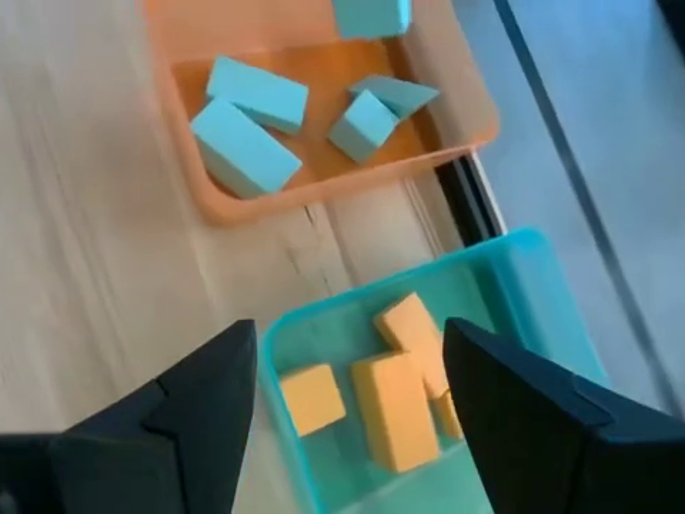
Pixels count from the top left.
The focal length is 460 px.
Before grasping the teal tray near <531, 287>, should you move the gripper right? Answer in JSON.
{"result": true}

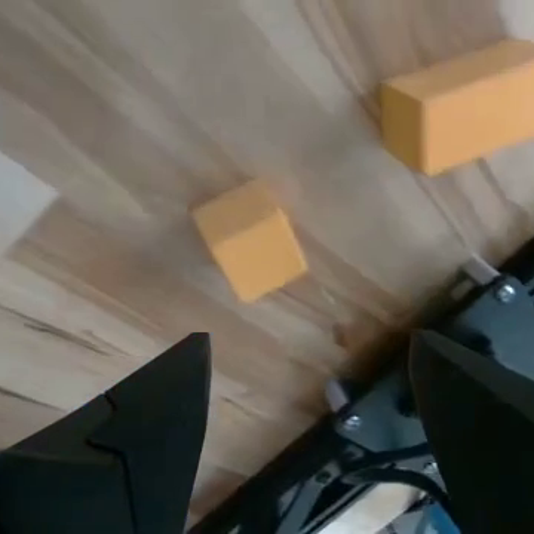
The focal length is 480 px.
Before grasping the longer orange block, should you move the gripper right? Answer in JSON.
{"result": true}

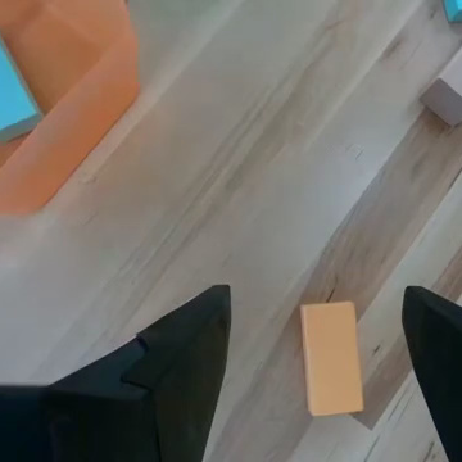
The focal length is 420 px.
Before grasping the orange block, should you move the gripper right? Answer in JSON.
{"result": true}

